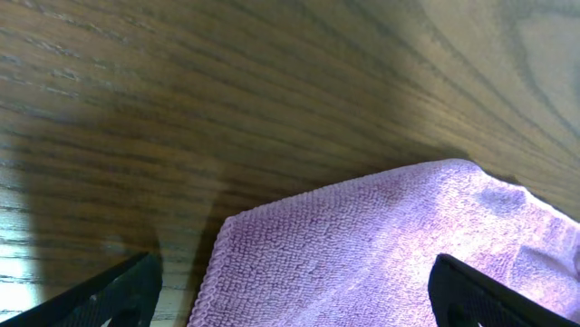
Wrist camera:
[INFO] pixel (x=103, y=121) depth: 9 cm
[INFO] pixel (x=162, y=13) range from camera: 9 cm
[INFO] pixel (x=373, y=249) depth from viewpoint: 13 cm
